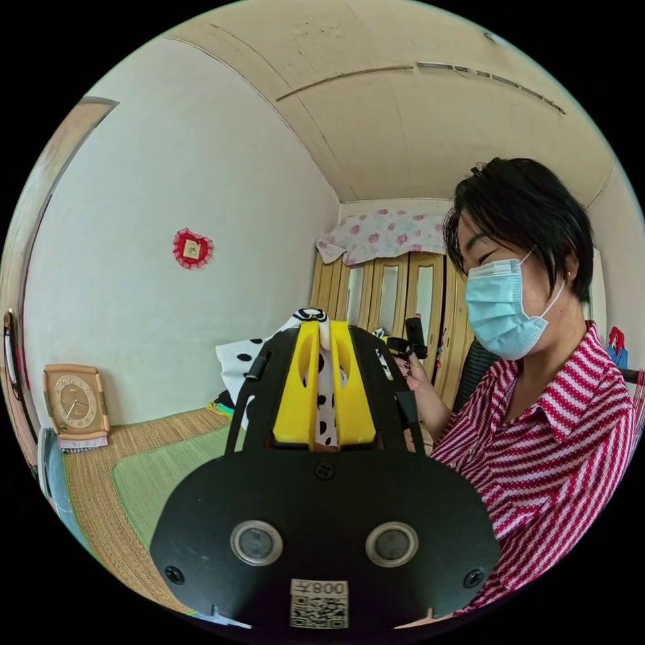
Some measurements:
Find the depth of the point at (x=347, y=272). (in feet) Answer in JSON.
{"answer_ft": 7.0}
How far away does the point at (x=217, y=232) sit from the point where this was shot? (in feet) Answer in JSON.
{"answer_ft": 3.8}
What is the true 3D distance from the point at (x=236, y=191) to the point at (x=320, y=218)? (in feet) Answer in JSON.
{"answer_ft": 4.5}
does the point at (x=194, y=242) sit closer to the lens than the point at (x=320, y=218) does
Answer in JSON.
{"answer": true}
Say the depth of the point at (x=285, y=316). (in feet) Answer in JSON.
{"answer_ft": 6.6}
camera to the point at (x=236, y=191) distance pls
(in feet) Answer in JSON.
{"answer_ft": 3.9}
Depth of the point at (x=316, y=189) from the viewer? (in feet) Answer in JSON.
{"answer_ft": 7.0}
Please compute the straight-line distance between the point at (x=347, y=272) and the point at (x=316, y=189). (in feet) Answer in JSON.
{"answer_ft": 4.2}
